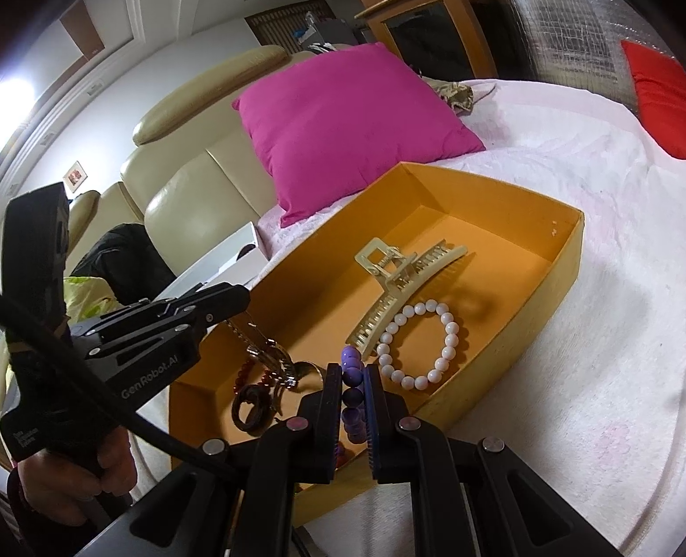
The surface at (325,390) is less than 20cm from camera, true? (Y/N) Y.
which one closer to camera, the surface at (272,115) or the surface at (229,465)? The surface at (229,465), by the look of it.
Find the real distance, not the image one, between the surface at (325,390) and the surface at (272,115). About 49.1cm, straight-line.
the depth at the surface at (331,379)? Its depth is about 10.6cm.
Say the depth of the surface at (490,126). 43.7cm, roughly.
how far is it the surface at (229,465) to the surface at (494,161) It's about 45.3cm.
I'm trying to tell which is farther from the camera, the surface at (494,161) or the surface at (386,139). The surface at (386,139) lies farther out.
